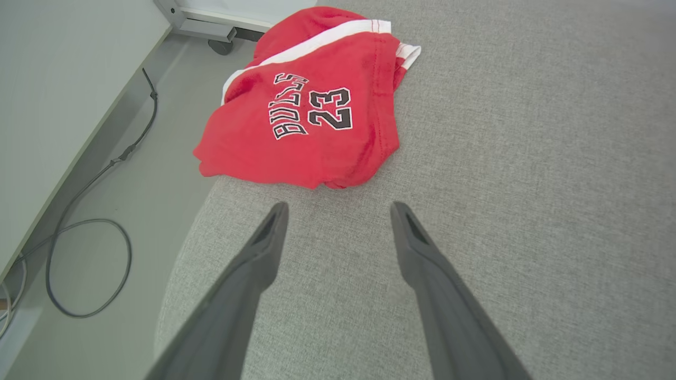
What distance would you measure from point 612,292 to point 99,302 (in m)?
0.80

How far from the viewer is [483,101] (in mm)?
191

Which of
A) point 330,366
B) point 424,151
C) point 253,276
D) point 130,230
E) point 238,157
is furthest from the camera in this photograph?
point 130,230

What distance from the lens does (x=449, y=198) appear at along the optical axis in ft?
0.56

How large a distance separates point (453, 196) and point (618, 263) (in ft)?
0.32

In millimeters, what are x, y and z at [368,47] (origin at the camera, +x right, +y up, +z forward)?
(25, 105, 202)

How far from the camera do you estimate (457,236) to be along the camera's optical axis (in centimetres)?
16.2

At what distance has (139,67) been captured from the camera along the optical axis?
0.67m

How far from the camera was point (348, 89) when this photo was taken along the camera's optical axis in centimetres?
19.4

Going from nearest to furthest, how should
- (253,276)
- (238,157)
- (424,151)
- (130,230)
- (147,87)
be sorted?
(253,276) → (424,151) → (238,157) → (130,230) → (147,87)

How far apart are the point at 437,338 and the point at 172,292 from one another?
0.723ft

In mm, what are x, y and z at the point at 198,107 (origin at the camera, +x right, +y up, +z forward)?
(-377, 200, 696)

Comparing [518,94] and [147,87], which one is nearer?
[518,94]

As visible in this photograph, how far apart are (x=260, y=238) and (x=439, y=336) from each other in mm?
60

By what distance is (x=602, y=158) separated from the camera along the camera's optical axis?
6.28 inches

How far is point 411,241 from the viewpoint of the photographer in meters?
0.08

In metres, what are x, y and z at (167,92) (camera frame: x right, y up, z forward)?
(-0.494, 0.258, 0.738)

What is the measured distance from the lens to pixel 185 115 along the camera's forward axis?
69.2 cm

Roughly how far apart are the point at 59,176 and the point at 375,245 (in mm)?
779

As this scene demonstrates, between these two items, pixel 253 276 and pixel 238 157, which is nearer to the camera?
pixel 253 276

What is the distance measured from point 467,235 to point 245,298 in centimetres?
14.1

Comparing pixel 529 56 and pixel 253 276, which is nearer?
pixel 253 276

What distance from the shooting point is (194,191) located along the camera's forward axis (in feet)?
1.96
